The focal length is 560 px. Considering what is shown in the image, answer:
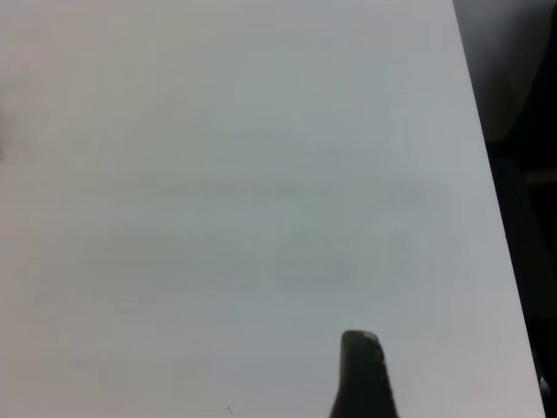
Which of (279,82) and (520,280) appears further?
(520,280)

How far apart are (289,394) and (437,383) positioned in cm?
12.3

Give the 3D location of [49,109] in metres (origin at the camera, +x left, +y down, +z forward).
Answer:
(0.241, -0.105, 0.591)

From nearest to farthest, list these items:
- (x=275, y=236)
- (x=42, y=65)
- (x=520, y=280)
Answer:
(x=275, y=236), (x=42, y=65), (x=520, y=280)

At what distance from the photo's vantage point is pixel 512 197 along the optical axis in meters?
0.795

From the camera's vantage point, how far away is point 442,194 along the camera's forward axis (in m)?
0.557

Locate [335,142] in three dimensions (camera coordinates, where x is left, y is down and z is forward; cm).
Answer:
(-6.0, -6.9, 58.4)

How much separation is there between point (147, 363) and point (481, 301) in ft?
0.969

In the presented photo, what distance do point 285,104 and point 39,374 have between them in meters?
0.356

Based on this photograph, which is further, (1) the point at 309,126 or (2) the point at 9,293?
(1) the point at 309,126

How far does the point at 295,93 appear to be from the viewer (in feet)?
2.021

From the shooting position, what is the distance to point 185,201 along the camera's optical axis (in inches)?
21.33

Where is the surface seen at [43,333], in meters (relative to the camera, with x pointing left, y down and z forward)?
(0.199, 0.105, 0.472)

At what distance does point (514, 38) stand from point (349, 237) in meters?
0.535

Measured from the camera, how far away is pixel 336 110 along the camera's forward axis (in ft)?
1.987

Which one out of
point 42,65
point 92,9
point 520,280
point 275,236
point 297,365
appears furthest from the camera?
point 520,280

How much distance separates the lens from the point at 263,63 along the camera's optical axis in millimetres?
635

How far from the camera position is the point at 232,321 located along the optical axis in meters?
0.484

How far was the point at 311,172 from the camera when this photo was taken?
56.4 cm

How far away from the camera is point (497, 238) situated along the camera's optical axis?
0.534 m

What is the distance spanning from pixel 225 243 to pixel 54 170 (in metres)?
0.189

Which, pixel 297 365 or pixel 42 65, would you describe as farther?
pixel 42 65

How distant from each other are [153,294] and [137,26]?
338 mm
